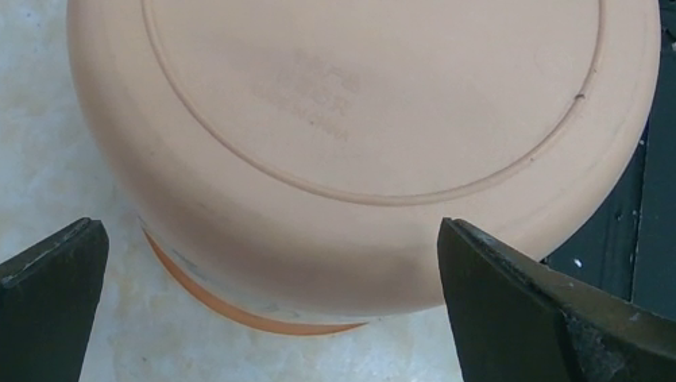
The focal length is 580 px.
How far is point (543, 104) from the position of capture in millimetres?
185

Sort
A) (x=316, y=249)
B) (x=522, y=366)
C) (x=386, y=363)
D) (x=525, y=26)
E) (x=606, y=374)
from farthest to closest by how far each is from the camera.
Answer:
(x=386, y=363) → (x=525, y=26) → (x=316, y=249) → (x=522, y=366) → (x=606, y=374)

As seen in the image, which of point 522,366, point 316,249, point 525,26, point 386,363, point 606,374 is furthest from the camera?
point 386,363

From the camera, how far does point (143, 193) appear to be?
17.1 centimetres

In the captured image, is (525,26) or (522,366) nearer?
(522,366)

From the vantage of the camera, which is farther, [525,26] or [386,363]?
[386,363]

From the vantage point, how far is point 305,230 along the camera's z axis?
0.545 feet

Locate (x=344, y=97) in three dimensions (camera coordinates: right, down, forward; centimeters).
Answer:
(0.2, -2.8, 17.6)

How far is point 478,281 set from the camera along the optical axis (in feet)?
0.412

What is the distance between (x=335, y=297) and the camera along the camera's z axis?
7.04 inches

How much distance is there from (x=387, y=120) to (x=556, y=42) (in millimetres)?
61

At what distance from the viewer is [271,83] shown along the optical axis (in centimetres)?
17.3

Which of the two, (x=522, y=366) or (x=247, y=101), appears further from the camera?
(x=247, y=101)

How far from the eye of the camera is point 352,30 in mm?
181

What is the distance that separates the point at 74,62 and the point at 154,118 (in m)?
0.038

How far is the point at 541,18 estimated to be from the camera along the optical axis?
0.628 ft

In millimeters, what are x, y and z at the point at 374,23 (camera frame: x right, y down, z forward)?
(11, -52, 183)

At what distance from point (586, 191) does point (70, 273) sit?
147 millimetres

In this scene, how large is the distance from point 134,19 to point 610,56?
0.489ft

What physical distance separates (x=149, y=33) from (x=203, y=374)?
0.903 ft

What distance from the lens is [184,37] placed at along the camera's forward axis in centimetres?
17.1

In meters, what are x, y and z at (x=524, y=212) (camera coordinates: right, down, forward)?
(0.053, 0.006, 0.177)

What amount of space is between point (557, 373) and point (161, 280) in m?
0.337
